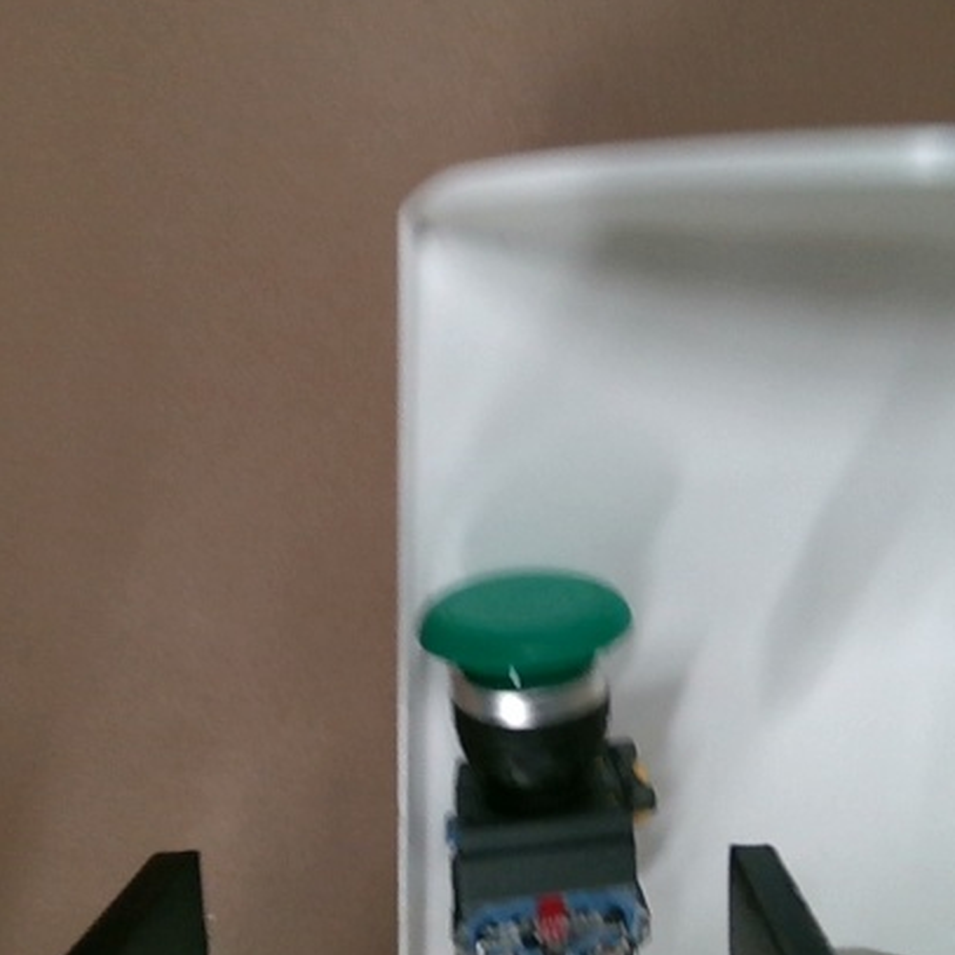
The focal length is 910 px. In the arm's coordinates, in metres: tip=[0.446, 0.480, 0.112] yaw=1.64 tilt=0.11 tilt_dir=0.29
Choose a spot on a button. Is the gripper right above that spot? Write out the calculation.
Button: pixel (526, 770)
Going straight down, the gripper lands at: (473, 742)
Error right in the image ≈ 0.013 m
Error up in the image ≈ -0.007 m
Image right, in the arm's axes = (cos(yaw), sin(yaw)) = (cos(1.64), sin(1.64)) = (-0.069, 0.998)
Image up, in the arm's axes = (-sin(yaw), cos(yaw)) = (-0.998, -0.069)
Move = error right × image right + error up × image up = 0.013 × (-0.069, 0.998) + (-0.007) × (-0.998, -0.069) = (0.006, 0.013) m
New position = tip + move = (0.446, 0.480) + (0.006, 0.013) = (0.452, 0.493) m
Length of the move = √(0.006² + 0.013²) = 0.014 m
Lined up (within 0.02 m)? 0.014 < 0.02, so yes
